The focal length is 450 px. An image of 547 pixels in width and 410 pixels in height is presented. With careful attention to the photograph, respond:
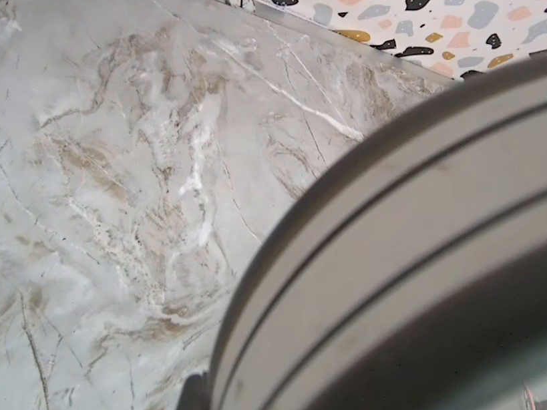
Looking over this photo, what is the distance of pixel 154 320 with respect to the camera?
370 mm

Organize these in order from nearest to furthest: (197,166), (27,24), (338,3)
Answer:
(27,24) < (197,166) < (338,3)

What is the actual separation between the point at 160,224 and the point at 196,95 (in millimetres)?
126

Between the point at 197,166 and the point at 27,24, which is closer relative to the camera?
the point at 27,24

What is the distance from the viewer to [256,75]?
0.480 m

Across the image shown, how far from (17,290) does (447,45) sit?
0.627 meters

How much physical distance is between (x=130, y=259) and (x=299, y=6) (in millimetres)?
366

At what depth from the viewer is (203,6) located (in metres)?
0.452

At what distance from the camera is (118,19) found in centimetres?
39.0

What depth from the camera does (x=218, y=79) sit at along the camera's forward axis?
0.448 m

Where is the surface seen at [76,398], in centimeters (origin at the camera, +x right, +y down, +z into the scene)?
(-14.2, 12.7, 32.6)

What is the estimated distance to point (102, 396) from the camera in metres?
0.338

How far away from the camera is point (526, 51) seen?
0.701 meters

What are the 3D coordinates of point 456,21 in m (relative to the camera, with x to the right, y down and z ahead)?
(0.245, -0.234, 0.611)

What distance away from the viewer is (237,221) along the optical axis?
17.06 inches

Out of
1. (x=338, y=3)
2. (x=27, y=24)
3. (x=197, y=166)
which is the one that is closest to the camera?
(x=27, y=24)

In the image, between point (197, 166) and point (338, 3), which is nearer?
point (197, 166)

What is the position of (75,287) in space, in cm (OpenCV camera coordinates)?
(-15.0, 5.7, 33.5)

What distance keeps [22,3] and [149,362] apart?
0.956 feet

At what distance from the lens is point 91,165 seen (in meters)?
0.356

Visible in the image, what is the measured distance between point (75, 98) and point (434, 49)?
534 millimetres
